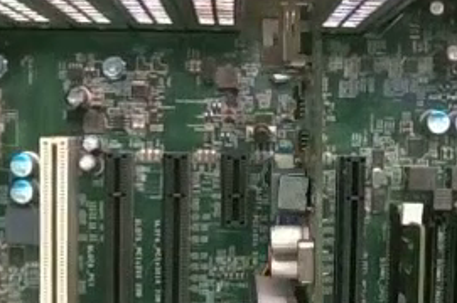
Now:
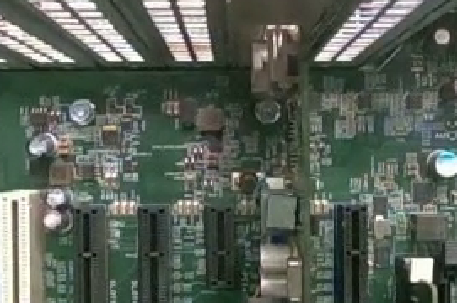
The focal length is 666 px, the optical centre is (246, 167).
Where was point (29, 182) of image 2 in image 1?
[66, 129]
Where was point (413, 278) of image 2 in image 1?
[405, 221]
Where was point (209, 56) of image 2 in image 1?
[230, 20]
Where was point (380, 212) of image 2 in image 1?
[377, 164]
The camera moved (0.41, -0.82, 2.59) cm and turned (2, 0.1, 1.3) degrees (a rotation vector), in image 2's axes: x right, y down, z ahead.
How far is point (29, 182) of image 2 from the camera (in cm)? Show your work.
Match in image 1: (66, 129)
Lens distortion: small
With the camera's turn undone = (66, 129) rotated by (-2, -0.1, -1.3) degrees = (64, 156)
Disparity in x = 64 − 29 = 35 px
Pixels from centre = 64 − 246 = -182 px
Depth = (focal length × move right − pixels from centre × move ahead) / disparity = (666 × 0.41 − (-182) × 2.59) / 35 = (273.06 − (-471.38)) / 35 = 744.44 / 35 = 21.3 cm
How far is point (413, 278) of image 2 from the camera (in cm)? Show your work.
Match in image 1: (405, 221)
Lens distortion: small
With the camera's turn undone = (405, 221) rotated by (-2, -0.1, -1.3) degrees = (406, 241)
Disparity in y = 241 − 278 = -37 px
Pixels from centre = 241 − 167 = 74 px
Depth = (focal length × move down − pixels from centre × move ahead) / disparity = (666 × (-0.82) − 74 × 2.59) / (-37) = (-546.12 − 191.66) / (-37) = -737.78 / (-37) = 19.9 cm
